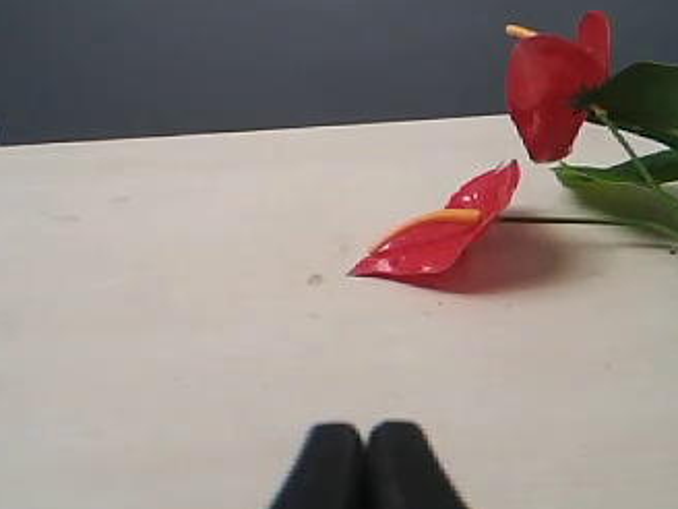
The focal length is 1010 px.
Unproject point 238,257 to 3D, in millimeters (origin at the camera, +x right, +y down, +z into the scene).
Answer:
(-56, 2, 567)

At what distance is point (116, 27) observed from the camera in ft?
3.492

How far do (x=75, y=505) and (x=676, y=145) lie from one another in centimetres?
37.4

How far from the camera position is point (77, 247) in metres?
0.592

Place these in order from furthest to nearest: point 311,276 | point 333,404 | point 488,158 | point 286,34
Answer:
point 286,34, point 488,158, point 311,276, point 333,404

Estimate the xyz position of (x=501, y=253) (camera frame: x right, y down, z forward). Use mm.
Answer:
(89, -1, 554)

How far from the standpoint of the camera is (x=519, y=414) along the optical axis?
0.434 meters

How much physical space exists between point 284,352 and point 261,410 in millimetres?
44

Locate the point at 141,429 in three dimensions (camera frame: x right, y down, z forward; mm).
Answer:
(-85, 75, 442)

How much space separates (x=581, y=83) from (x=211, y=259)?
22.6cm

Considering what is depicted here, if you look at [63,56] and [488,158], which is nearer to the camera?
[488,158]

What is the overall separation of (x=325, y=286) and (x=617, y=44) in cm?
67.1

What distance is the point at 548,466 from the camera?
0.405 m

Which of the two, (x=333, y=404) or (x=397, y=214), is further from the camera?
(x=397, y=214)

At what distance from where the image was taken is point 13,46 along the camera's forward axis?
42.30 inches

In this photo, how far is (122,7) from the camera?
41.34 inches

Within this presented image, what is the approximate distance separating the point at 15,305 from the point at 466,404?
0.249m

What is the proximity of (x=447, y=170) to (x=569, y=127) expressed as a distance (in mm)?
116

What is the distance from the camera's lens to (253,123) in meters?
1.128

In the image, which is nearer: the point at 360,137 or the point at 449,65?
the point at 360,137

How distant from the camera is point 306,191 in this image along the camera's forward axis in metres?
0.638

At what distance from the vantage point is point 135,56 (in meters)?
1.080

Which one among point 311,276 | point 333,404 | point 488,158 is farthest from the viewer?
point 488,158
